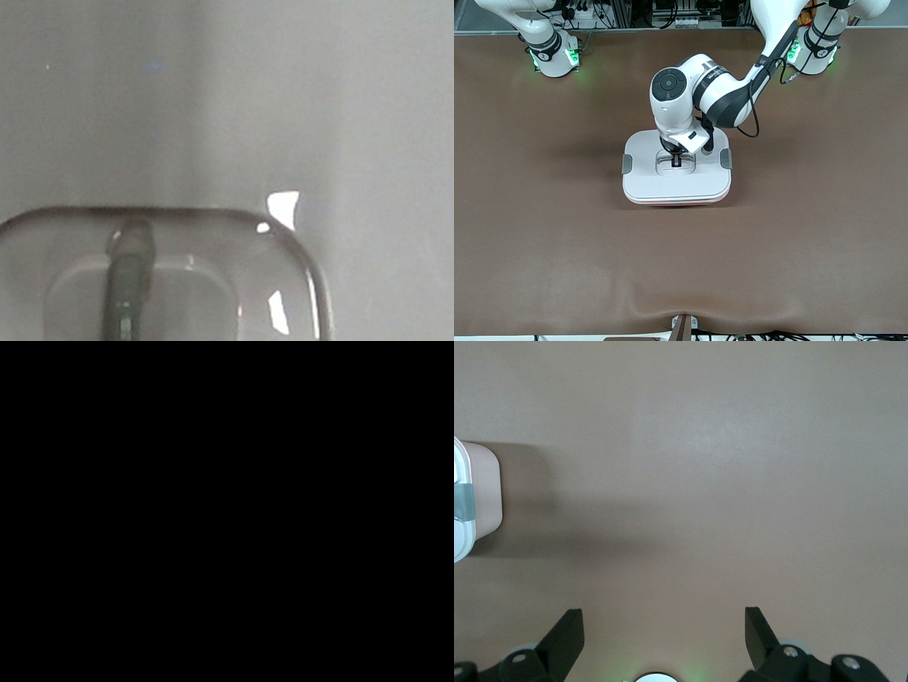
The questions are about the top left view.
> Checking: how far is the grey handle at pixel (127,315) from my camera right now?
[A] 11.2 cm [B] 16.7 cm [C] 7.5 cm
[B]
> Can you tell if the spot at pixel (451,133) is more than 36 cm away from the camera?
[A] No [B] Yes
[A]
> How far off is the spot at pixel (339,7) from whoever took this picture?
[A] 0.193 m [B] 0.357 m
[A]
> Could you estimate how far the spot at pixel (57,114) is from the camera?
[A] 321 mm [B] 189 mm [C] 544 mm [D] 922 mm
[B]
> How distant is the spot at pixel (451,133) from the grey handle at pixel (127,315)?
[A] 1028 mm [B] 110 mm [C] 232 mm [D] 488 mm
[B]
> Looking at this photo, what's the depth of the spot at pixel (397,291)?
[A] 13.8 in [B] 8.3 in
[B]
